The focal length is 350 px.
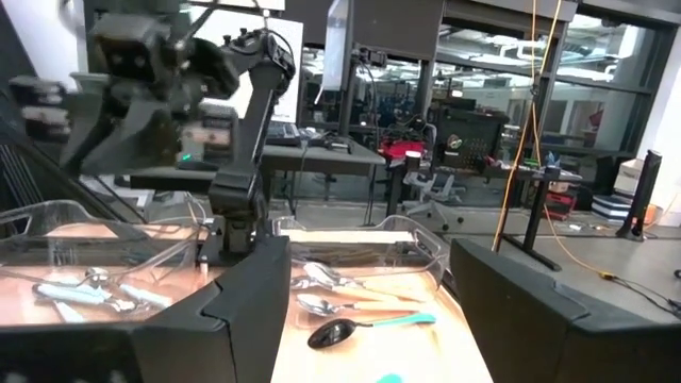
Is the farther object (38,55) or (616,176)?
(616,176)

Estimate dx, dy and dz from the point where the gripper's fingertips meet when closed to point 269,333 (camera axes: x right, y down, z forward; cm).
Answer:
(-2.9, 1.5, -2.8)

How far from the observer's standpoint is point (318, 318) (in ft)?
1.58

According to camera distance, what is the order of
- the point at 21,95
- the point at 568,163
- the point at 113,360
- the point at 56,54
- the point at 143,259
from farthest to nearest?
the point at 568,163, the point at 56,54, the point at 143,259, the point at 21,95, the point at 113,360

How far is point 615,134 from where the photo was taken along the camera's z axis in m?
4.54

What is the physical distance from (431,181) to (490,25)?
1784 millimetres

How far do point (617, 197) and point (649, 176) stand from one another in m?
0.88

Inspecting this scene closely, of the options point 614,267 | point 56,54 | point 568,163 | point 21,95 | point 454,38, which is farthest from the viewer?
point 568,163

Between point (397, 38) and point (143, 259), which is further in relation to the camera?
point (397, 38)

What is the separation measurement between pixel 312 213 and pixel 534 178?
1.97 meters

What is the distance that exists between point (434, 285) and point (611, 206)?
4.75m

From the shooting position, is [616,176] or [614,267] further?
[616,176]

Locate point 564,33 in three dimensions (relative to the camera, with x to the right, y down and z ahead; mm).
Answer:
(2381, -1722, 3736)

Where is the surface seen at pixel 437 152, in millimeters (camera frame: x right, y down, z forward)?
(605, -253, 2306)

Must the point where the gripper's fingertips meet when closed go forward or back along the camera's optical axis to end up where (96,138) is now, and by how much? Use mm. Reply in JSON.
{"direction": "forward", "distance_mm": 169}

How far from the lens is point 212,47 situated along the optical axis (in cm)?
40.2

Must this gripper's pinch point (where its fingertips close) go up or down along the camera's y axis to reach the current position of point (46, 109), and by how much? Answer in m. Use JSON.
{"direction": "up", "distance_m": 0.090}

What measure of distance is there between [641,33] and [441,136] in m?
3.98

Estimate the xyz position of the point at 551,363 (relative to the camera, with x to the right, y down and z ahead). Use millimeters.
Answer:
(38, 32, 63)

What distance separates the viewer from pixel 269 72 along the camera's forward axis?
2.086 feet

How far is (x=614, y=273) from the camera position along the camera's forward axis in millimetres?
2926

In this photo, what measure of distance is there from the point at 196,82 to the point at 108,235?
34.1 cm

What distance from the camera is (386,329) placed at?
0.49 meters

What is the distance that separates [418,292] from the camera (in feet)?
1.92

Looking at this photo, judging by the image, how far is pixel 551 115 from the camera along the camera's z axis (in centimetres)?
425.1

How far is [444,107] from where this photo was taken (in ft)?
7.29

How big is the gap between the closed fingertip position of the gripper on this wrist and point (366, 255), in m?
0.60
